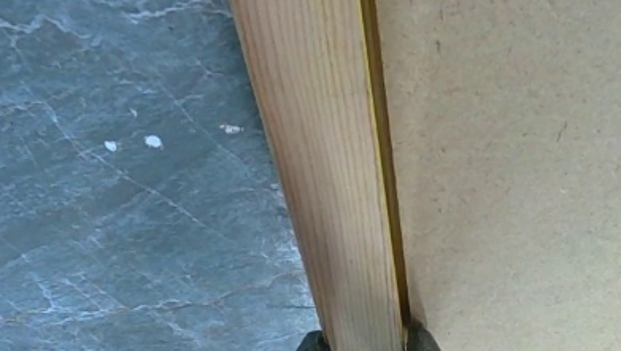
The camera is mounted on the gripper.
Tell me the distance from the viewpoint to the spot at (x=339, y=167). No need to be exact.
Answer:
about 114 mm
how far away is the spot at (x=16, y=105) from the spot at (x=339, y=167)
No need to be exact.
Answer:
about 53 mm
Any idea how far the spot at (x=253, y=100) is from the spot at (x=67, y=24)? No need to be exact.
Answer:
about 29 mm
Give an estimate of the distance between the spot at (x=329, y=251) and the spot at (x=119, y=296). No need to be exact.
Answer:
about 53 mm
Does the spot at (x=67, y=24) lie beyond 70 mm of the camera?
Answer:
yes
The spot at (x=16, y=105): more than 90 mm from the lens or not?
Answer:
yes
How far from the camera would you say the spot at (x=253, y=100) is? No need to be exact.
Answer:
about 117 mm
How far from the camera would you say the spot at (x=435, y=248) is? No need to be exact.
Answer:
about 134 mm
